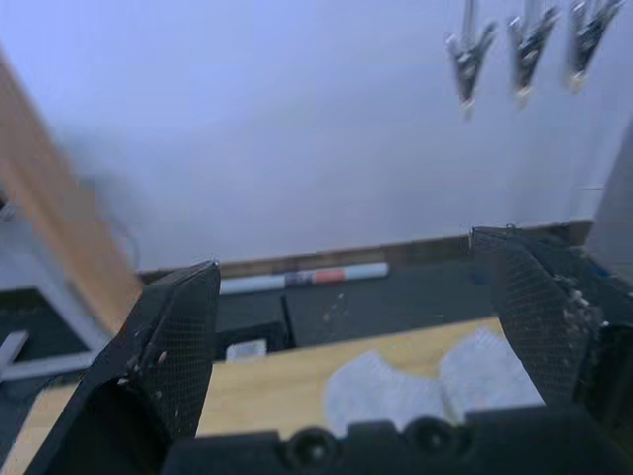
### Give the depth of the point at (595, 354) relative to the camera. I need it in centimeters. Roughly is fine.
From the look of it, the point at (595, 354) is 6 centimeters from the camera.

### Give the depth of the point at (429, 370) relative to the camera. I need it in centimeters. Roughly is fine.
From the look of it, the point at (429, 370) is 29 centimeters from the camera.

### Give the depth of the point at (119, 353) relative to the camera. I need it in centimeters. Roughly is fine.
From the look of it, the point at (119, 353) is 6 centimeters from the camera.

